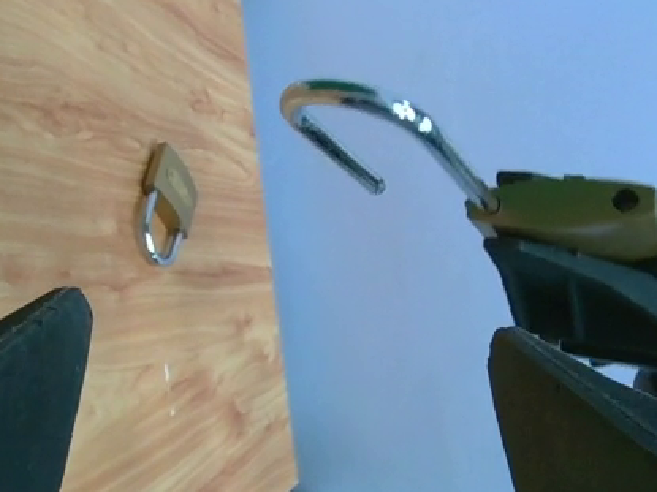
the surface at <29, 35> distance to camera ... 17 in.
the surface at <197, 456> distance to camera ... 23 in.
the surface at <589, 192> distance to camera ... 9 in.
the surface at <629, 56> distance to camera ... 31 in.
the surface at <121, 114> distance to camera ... 21 in.
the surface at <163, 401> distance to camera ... 21 in.
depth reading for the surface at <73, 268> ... 17 in.
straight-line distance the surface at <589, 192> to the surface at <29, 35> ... 14 in.
